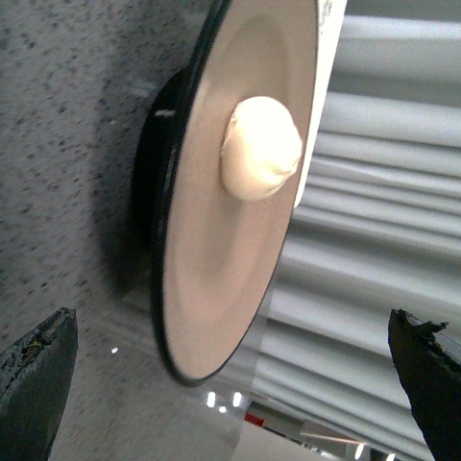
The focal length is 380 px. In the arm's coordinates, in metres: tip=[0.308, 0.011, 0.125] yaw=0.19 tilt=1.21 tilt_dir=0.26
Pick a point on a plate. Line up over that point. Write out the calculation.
Plate: at (208, 279)
Where the gripper would land: (5, 265)
Error right in the picture ≈ 0.114 m
Error up in the picture ≈ -0.065 m
Picture right, in the arm's axes = (cos(yaw), sin(yaw)) = (cos(0.19), sin(0.19)) = (0.982, 0.189)
Picture up, in the arm's axes = (-sin(yaw), cos(yaw)) = (-0.189, 0.982)
Move = error right × picture right + error up × picture up = 0.114 × (0.982, 0.189) + (-0.065) × (-0.189, 0.982) = (0.124, -0.042) m
New position = tip + move = (0.308, 0.011) + (0.124, -0.042) = (0.432, -0.031) m
Length of the move = √(0.124² + (-0.042)²) = 0.131 m
Lined up already (within 0.02 m)? 0.131 ≥ 0.02, so no
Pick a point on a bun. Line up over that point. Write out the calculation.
Bun: at (261, 148)
Where the gripper would land: (5, 265)
Error right in the picture ≈ 0.118 m
Error up in the picture ≈ 0.018 m
Picture right, in the arm's axes = (cos(yaw), sin(yaw)) = (cos(0.19), sin(0.19)) = (0.982, 0.189)
Picture up, in the arm's axes = (-sin(yaw), cos(yaw)) = (-0.189, 0.982)
Move = error right × picture right + error up × picture up = 0.118 × (0.982, 0.189) + 0.018 × (-0.189, 0.982) = (0.112, 0.040) m
New position = tip + move = (0.308, 0.011) + (0.112, 0.040) = (0.420, 0.051) m
Length of the move = √(0.112² + 0.040²) = 0.119 m
Lined up already (within 0.02 m)? 0.119 ≥ 0.02, so no
